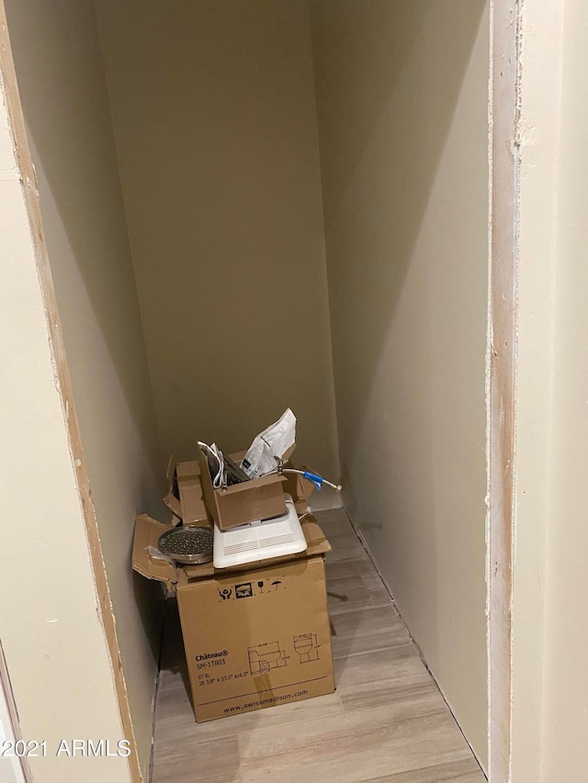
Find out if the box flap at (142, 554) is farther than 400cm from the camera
no
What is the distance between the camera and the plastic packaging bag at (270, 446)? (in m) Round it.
2.44
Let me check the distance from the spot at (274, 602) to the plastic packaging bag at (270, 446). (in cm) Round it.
45
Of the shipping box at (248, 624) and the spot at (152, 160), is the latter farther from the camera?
yes
